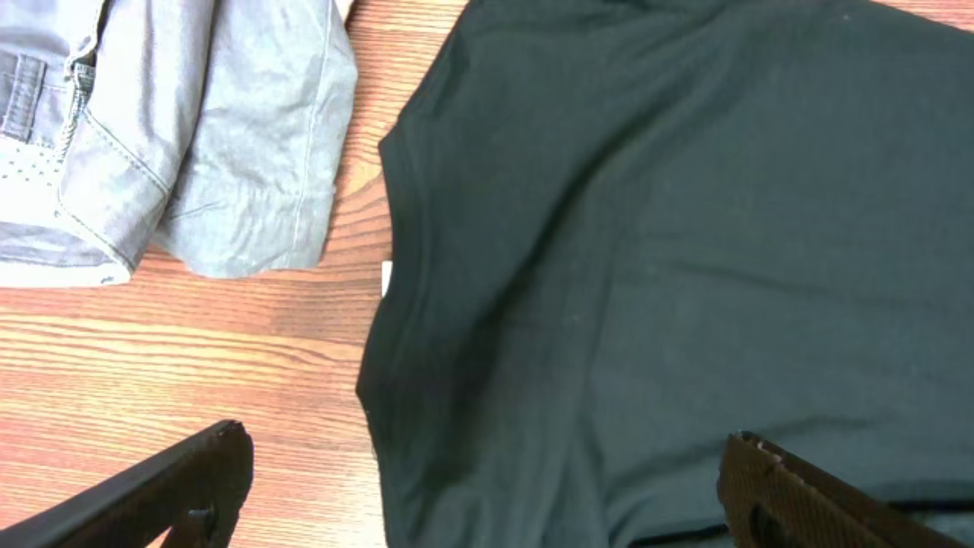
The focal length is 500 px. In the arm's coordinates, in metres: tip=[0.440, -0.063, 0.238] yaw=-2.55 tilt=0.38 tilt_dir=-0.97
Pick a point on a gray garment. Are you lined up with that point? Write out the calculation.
Gray garment: at (177, 111)
Spot straight below the gripper: (488, 296)
Error right in the image ≈ -0.144 m
Error up in the image ≈ 0.098 m
Image right, in the arm's axes = (cos(yaw), sin(yaw)) = (cos(-2.55), sin(-2.55)) = (-0.830, -0.558)
Image up, in the arm's axes = (-sin(yaw), cos(yaw)) = (0.558, -0.830)
Move = error right × image right + error up × image up = -0.144 × (-0.830, -0.558) + 0.098 × (0.558, -0.830) = (0.174, -0.001) m
New position = tip + move = (0.440, -0.063) + (0.174, -0.001) = (0.614, -0.064) m
Distance to move = √(0.174² + (-0.001)²) = 0.174 m
Lined up (within 0.02 m)? 0.174 ≥ 0.02, so no
